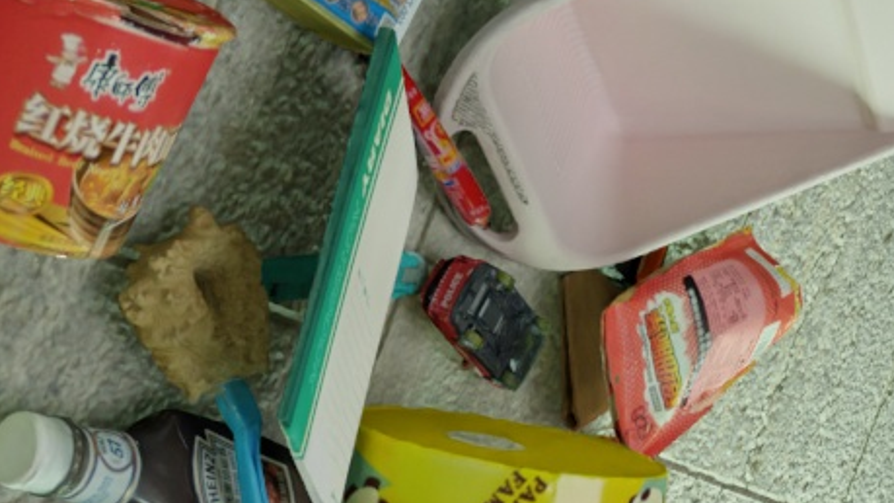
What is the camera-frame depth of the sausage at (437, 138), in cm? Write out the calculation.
Opposite edges: (400, 72), (489, 223)
Physical span across the view ≈ 9.4 cm
Span in pixels = √((489 - 400)² + (223 - 72)²) = 175 px
Focal length ≈ 1790 px
Depth = focal length × physical span / span in pixels = 1790 × 9.4 / 175 = 96.1 cm
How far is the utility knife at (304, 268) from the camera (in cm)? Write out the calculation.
Opposite edges: (261, 277), (428, 269)
Physical span across the view ≈ 9.0 cm
Span in pixels = √((428 - 261)² + (277 - 269)²) = 167 px
Depth = focal length × physical span / span in pixels = 1790 × 9.0 / 167 = 96.5 cm
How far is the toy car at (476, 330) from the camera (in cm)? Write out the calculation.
Opposite edges: (437, 262), (528, 373)
Physical span across the view ≈ 8.5 cm
Span in pixels = √((528 - 437)² + (373 - 262)²) = 144 px
Depth = focal length × physical span / span in pixels = 1790 × 8.5 / 144 = 105.7 cm
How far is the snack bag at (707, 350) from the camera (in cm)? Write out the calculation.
Opposite edges: (617, 434), (793, 278)
Physical span across the view ≈ 15.5 cm
Span in pixels = √((793 - 617)² + (434 - 278)²) = 235 px
Depth = focal length × physical span / span in pixels = 1790 × 15.5 / 235 = 118.1 cm
